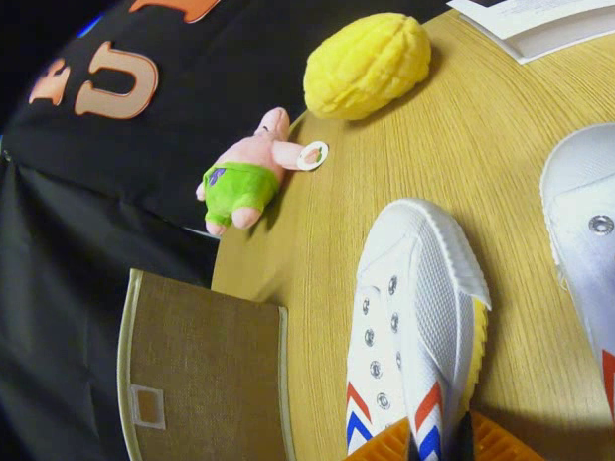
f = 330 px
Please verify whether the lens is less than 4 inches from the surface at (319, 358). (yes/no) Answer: no
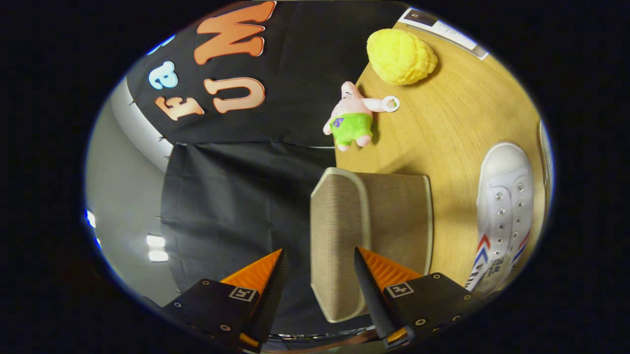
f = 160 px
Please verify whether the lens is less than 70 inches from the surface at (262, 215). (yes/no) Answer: yes
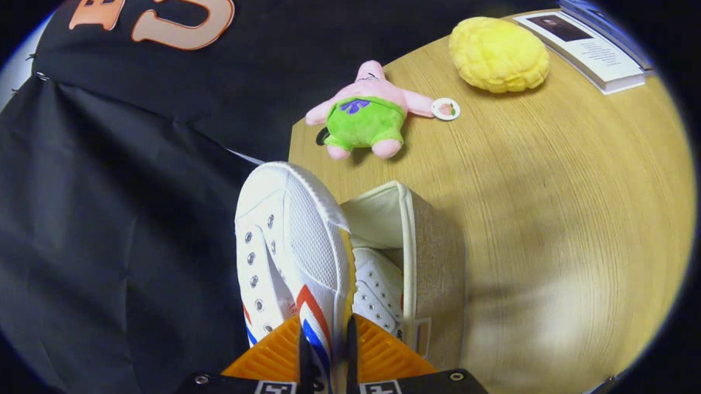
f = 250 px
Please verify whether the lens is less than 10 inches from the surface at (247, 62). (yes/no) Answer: no
